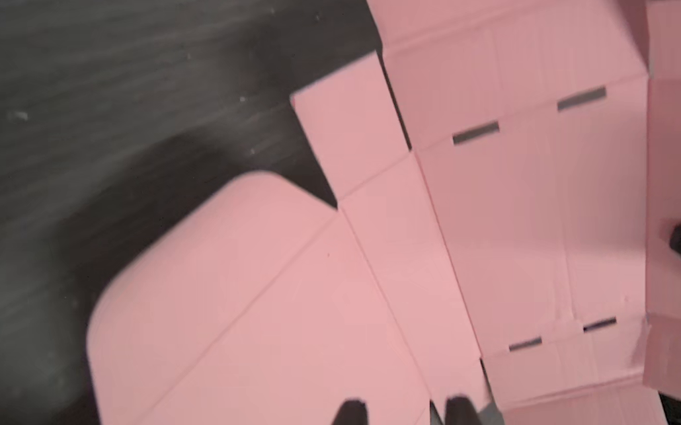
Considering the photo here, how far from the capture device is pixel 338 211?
0.192 metres

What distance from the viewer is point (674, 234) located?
19.2 cm

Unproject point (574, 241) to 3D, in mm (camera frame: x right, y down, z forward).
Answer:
(118, 13, 209)

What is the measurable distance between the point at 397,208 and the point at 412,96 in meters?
0.050

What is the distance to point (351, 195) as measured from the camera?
188 mm

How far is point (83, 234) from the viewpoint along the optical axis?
0.492 feet

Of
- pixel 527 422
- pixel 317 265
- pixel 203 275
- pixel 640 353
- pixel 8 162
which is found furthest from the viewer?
pixel 527 422

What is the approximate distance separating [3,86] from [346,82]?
0.325 ft

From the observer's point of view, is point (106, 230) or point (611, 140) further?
point (611, 140)

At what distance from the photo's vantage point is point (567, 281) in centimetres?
22.5

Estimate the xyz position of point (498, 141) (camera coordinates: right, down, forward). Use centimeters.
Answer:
(6.9, -2.9, 18.2)

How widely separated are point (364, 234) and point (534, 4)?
0.111 m

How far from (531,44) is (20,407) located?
19.4cm

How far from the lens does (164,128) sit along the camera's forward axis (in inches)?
6.38

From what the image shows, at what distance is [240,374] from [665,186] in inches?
7.54

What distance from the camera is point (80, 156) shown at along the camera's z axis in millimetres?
147

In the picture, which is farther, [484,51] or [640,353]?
[640,353]

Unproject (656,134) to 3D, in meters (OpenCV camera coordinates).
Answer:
(0.133, -0.030, 0.168)

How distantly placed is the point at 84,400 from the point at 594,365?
0.255 meters

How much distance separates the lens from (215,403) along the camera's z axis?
6.58 inches

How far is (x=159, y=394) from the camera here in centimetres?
15.4

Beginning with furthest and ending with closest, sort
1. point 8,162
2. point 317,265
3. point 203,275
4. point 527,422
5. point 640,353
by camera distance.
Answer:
1. point 527,422
2. point 640,353
3. point 317,265
4. point 203,275
5. point 8,162
